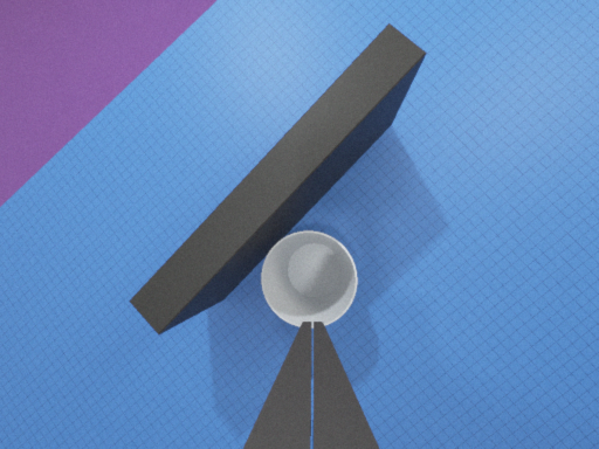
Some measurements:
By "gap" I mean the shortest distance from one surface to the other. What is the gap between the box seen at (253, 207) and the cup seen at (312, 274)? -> 0.8 cm
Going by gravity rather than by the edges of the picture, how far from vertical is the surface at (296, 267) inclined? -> 90°
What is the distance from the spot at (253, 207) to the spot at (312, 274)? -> 12.3 cm
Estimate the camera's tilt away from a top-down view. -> 8°
